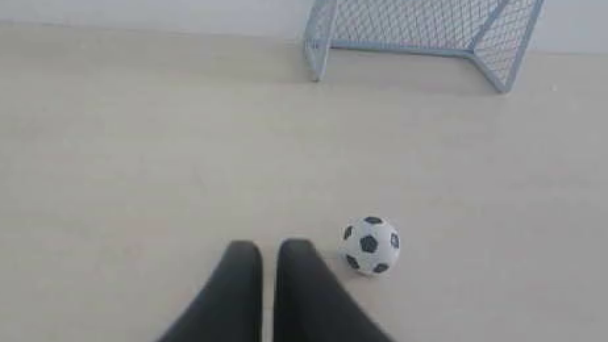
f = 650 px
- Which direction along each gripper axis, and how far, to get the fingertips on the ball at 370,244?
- 0.056 m to the right; 0.114 m down; 0.233 m forward
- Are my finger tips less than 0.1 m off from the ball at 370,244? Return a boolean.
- false
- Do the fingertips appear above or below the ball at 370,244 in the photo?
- below
